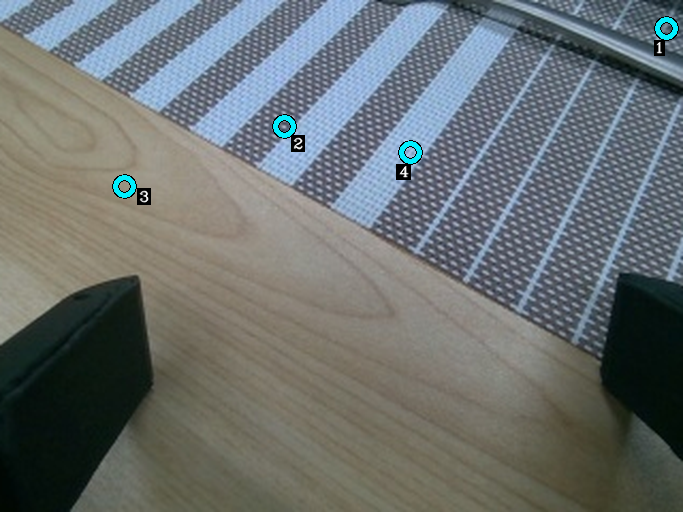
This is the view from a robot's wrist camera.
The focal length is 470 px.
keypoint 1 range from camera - 14.4 centimetres
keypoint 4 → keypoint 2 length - 3.5 centimetres
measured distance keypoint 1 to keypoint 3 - 16.7 centimetres
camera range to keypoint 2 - 12.5 centimetres
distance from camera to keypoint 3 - 11.6 centimetres
